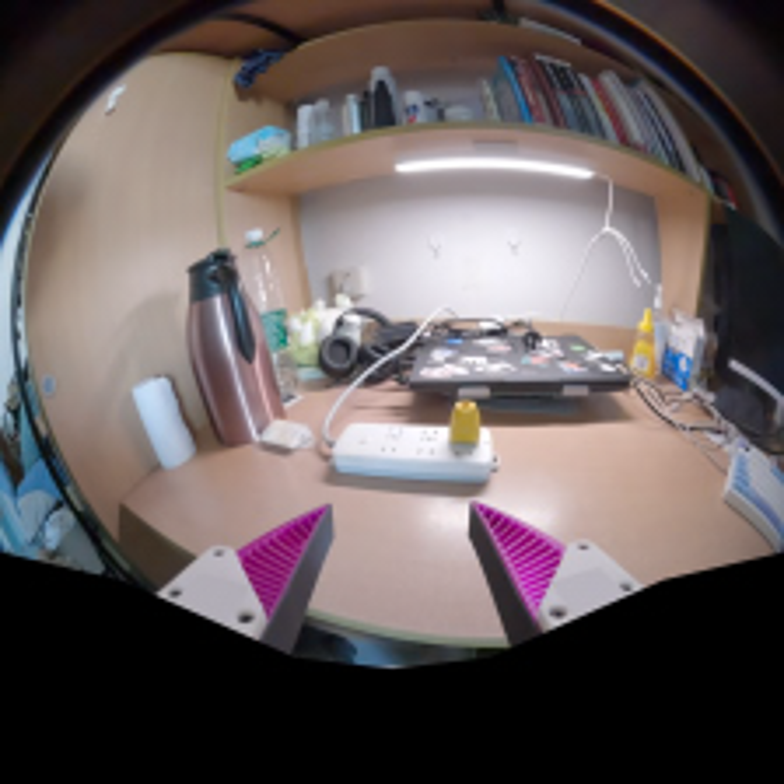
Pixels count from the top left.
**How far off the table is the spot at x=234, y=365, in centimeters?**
11.9

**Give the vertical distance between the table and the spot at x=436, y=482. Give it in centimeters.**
0.0

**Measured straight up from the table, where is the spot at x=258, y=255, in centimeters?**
27.3

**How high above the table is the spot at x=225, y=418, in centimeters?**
4.7

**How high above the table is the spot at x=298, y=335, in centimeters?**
9.3

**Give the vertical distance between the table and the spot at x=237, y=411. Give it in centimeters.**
5.3

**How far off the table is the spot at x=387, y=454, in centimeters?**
2.9

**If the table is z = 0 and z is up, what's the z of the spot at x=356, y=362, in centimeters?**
4.1

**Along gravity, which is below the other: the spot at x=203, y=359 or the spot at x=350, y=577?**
spot at x=350, y=577

